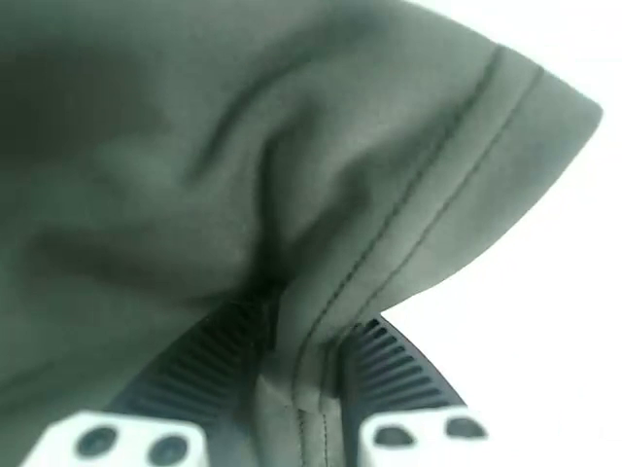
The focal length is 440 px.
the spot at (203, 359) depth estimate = 96 mm
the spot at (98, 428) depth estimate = 74 mm
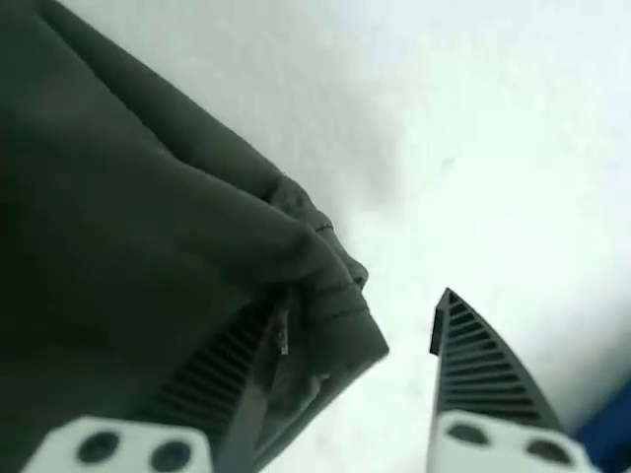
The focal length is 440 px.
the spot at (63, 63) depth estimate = 128 mm
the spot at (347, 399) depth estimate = 170 mm
